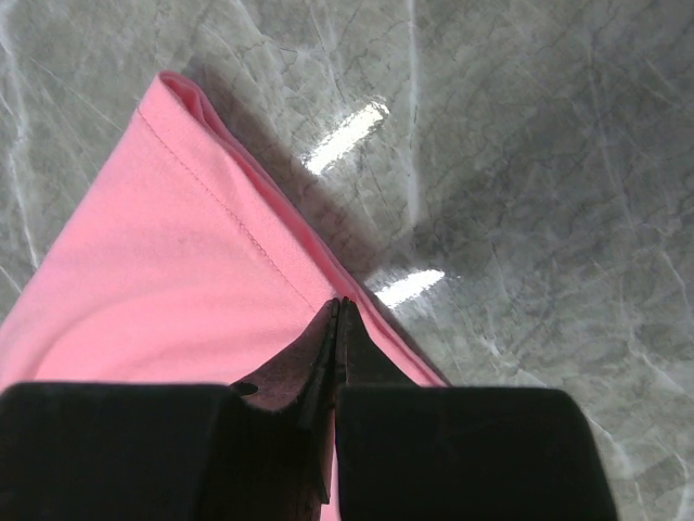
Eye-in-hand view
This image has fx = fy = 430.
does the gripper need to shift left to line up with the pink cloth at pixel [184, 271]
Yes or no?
yes
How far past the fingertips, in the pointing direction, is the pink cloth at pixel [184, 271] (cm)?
3.6 centimetres
